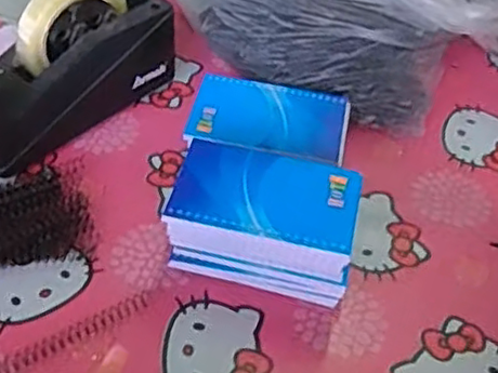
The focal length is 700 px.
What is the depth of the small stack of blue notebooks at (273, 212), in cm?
52.9
